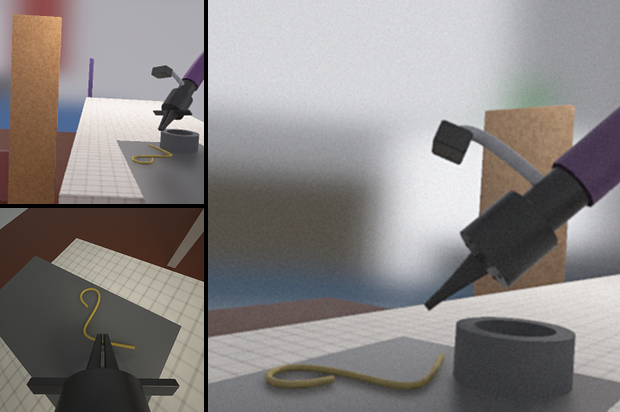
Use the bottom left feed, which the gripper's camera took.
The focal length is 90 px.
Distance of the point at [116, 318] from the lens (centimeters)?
around 20.9 cm
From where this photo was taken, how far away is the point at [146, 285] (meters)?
around 0.226 m
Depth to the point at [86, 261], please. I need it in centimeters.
around 29.2 cm
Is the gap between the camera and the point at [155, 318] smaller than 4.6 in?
nope
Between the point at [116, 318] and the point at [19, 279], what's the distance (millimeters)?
around 376 mm
